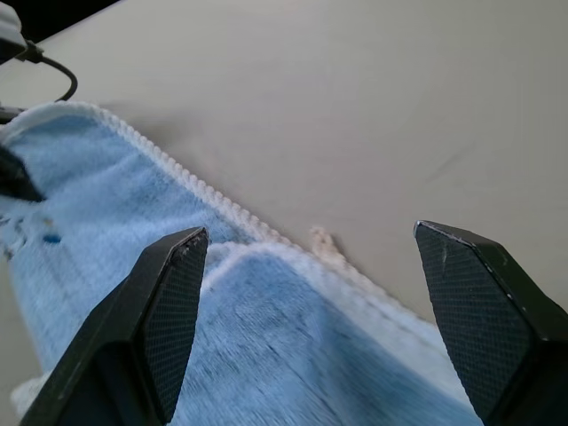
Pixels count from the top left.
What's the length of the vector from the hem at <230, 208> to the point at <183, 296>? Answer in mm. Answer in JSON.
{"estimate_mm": 105}
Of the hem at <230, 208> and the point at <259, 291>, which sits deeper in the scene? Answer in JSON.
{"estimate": "hem at <230, 208>"}
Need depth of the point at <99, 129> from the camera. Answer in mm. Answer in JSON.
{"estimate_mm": 267}
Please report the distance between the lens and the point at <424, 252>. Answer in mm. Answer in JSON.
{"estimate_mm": 99}
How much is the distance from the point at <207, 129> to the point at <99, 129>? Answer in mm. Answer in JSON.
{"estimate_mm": 81}
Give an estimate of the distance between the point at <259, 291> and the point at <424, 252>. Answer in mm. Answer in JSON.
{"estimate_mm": 67}
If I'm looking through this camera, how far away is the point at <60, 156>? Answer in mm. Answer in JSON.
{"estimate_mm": 254}
